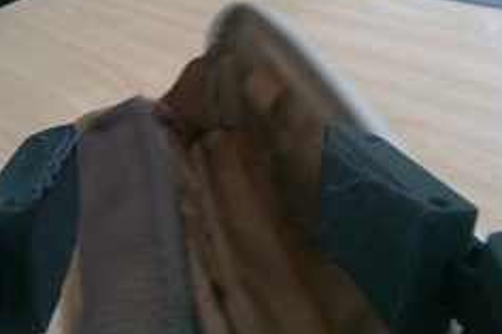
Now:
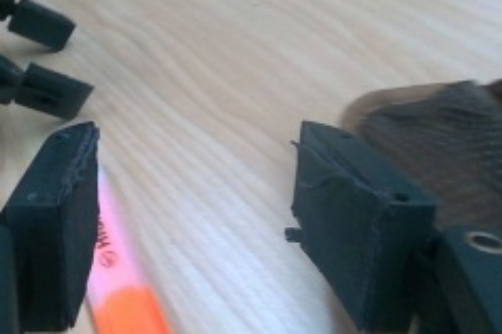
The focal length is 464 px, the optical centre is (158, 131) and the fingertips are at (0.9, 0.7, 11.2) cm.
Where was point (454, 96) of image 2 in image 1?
[125, 107]
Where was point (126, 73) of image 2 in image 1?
out of view
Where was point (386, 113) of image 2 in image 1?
[93, 126]
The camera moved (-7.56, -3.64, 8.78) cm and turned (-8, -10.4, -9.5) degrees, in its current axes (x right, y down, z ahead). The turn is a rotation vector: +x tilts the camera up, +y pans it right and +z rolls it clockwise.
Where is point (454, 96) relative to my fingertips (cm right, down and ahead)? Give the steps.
Match in image 1: (125, 107)
Lens distortion: small
With the camera's turn undone = (125, 107) rotated by (8, 10.4, 9.5) degrees = (219, 43)
Disparity in x = 219 - 454 = -235 px
Pixels from centre = 219 - 158 = 61 px
Depth = (focal length * move right - pixels from centre * move ahead) / disparity = (464 * (-7.56) - 61 * 8.78) / (-235) = (-3507.84 - 535.58) / (-235) = -4043.42 / (-235) = 17.2 cm
Right of the camera = (x - centre x) * depth / focal length = (454 - 158) * 17.2 / 464 = 11.0 cm
Down from the camera = (y - centre y) * depth / focal length = (96 - 131) * 17.2 / 464 = -1.3 cm
From the fingertips = (right, down, depth) - fingertips = (11.0, -1.3, 17.2) - (0.9, 0.7, 11.2) = (10.1, -2.0, 6.0) cm
Between the fingers? no
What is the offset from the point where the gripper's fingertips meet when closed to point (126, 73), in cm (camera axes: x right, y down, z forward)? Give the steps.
Match in image 1: out of view, so can't triangulate
Depth: about 30.0 cm
Right of the camera = (x - centre x) * depth / focal length = (126 - 158) * 30.0 / 464 = -2.1 cm
Down from the camera = (y - centre y) * depth / focal length = (73 - 131) * 30.0 / 464 = -3.8 cm
From the fingertips = (right, down, depth) - fingertips = (-2.1, -3.8, 30.0) - (0.9, 0.7, 11.2) = (-3.0, -4.5, 18.8) cm
Between the fingers? no
